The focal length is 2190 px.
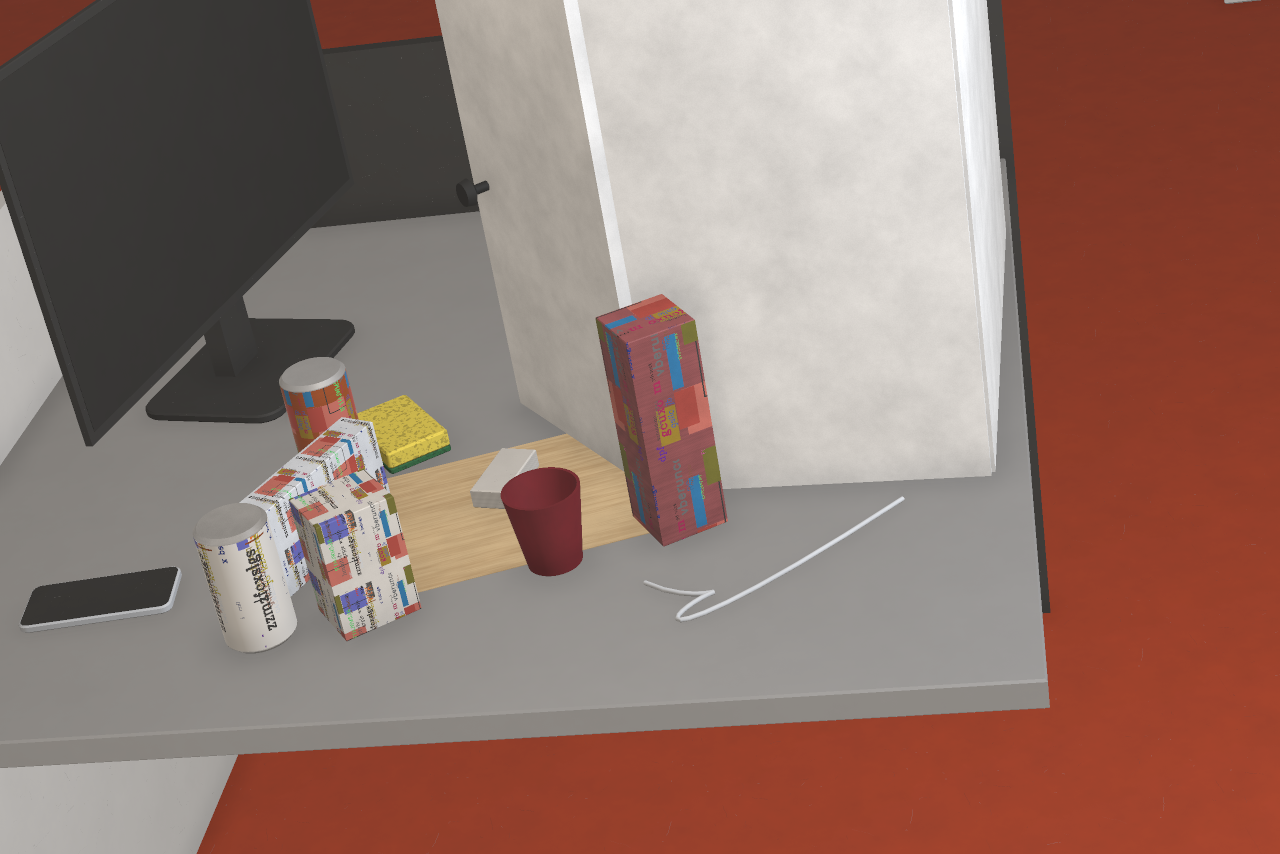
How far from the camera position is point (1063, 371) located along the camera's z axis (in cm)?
349.1

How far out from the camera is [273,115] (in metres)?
2.45

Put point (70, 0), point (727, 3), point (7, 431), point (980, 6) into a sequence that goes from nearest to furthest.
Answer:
point (727, 3) < point (980, 6) < point (7, 431) < point (70, 0)

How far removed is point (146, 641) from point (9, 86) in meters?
0.52

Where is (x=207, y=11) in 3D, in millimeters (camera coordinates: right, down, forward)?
(-458, -440, 2317)

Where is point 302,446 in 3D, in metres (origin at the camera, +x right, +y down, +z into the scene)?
(-0.332, 0.019, 2.151)

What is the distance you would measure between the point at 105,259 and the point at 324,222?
623 mm

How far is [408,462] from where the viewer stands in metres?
2.19

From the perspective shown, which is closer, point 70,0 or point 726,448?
point 726,448

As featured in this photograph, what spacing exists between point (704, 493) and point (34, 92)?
0.73 m

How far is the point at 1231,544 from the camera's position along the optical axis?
300.7cm

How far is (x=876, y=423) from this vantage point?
199.7cm

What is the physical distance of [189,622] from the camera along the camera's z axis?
6.585ft

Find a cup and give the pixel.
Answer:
(546,518)

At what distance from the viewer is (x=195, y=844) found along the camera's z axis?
278.0 cm

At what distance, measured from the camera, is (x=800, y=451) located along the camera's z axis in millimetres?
2025

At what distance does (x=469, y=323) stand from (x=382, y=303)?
0.14 metres

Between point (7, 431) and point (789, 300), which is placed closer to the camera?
point (789, 300)
